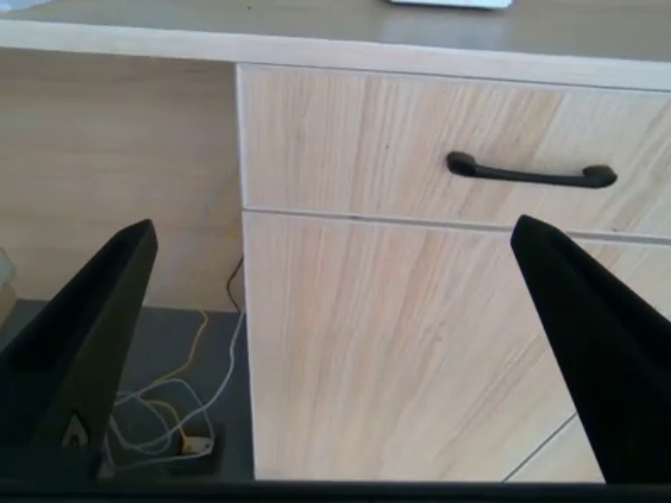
<question>Find the depth of the surface at (439, 383). (Unit: m)</question>
<answer>around 0.693 m</answer>
<question>Find the depth of the surface at (569, 183). (Unit: m)</question>
<answer>around 0.379 m</answer>
<question>Find the depth of the black handle @ (530, 173). (Unit: m)</question>
<answer>around 0.374 m</answer>
<question>Find the depth of the surface at (615, 41). (Unit: m)</question>
<answer>around 0.355 m</answer>
